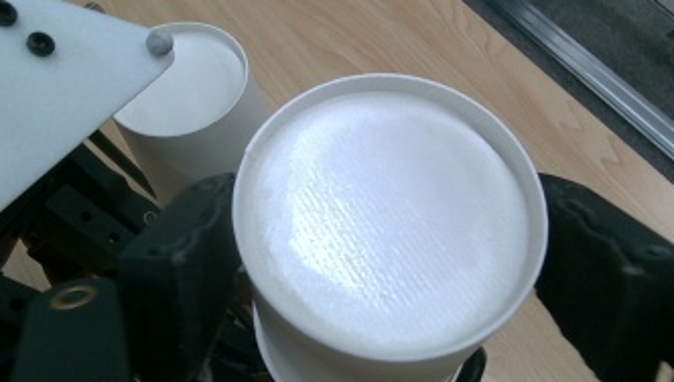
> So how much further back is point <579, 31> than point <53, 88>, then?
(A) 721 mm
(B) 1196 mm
B
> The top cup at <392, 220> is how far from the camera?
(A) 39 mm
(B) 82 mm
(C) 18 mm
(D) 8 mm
B
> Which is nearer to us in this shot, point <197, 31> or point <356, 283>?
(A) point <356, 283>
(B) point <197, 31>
A
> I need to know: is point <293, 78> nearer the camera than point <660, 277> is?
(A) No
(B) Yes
A
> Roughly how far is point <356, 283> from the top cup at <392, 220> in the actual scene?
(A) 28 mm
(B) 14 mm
B
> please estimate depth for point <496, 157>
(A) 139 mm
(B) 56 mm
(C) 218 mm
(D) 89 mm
D
